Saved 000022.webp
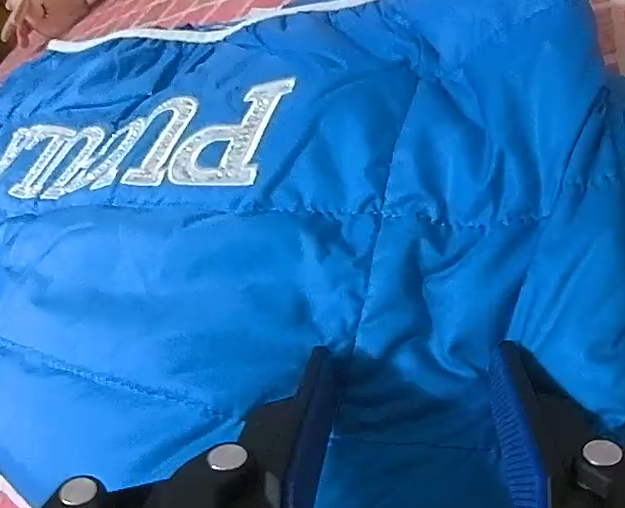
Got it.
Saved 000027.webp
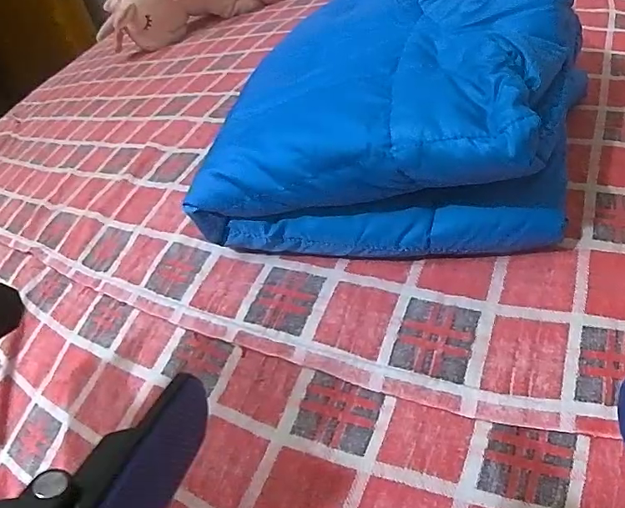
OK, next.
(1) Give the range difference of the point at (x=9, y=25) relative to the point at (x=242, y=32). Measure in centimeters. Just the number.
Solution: 110.9
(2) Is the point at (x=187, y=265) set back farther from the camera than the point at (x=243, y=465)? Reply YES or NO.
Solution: YES
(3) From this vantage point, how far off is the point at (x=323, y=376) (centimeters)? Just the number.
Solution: 26.2
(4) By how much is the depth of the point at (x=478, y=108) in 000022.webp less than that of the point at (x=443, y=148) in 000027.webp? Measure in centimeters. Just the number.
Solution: 8.7
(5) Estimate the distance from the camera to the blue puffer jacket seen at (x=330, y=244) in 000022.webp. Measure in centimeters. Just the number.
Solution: 13.5
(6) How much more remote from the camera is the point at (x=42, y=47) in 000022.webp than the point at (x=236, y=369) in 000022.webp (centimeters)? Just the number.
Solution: 59.5
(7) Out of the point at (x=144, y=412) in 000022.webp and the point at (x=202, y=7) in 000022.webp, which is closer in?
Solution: point at (x=144, y=412) in 000022.webp
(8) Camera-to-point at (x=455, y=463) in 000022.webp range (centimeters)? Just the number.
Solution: 10.5
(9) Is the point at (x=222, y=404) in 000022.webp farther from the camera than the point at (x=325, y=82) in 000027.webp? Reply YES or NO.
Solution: NO
